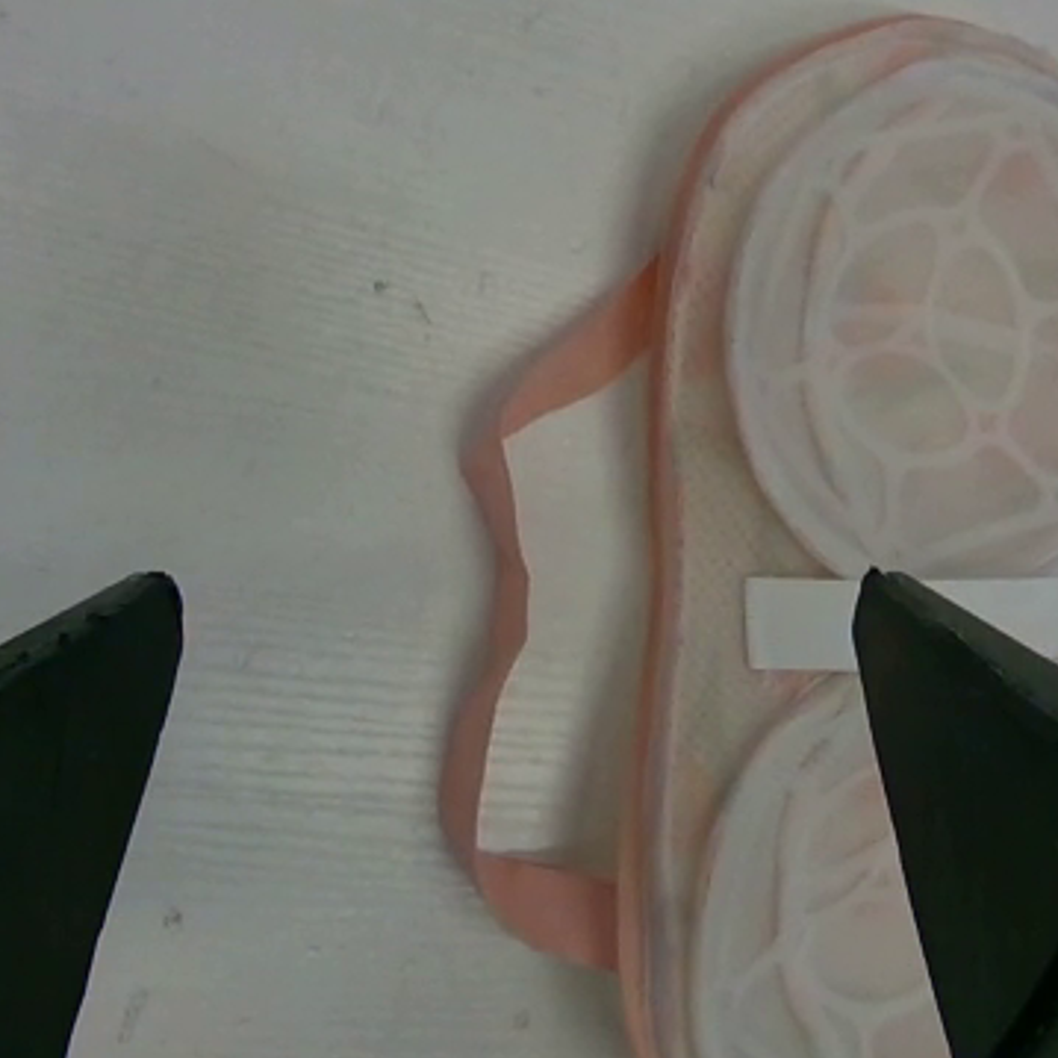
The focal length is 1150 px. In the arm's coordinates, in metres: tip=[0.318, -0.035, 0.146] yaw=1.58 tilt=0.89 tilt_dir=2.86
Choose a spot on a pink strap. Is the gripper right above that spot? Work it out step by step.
Pink strap: at (561, 909)
Where the gripper would land: (363, 496)
Offset right in the picture ≈ 0.050 m
Offset up in the picture ≈ -0.106 m
Picture right, in the arm's axes = (cos(yaw), sin(yaw)) = (cos(1.58), sin(1.58)) = (-0.009, 1.000)
Picture up, in the arm's axes = (-sin(yaw), cos(yaw)) = (-1.000, -0.009)
Move = offset right × picture right + offset up × picture up = 0.050 × (-0.009, 1.000) + (-0.106) × (-1.000, -0.009) = (0.106, 0.051) m
Goal = tip + move = (0.318, -0.035) + (0.106, 0.051) = (0.424, 0.016) m
Distance to move = √(0.106² + 0.051²) = 0.118 m
Lined up (within 0.02 m)? 0.118 ≥ 0.02, so no
